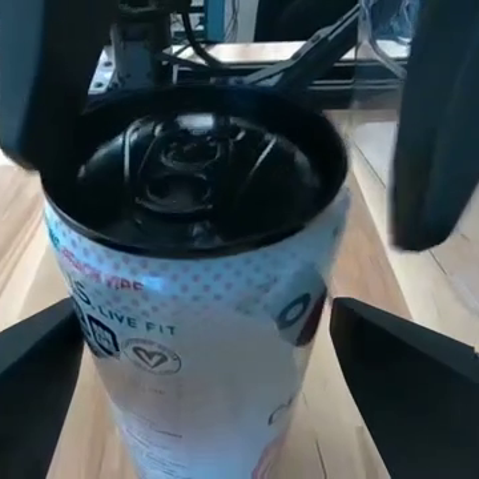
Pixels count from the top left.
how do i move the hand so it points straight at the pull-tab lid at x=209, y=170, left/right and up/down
Approximately 0.3 cm left and 4.0 cm up.
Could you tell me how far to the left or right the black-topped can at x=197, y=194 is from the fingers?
Maybe 0.6 cm left.
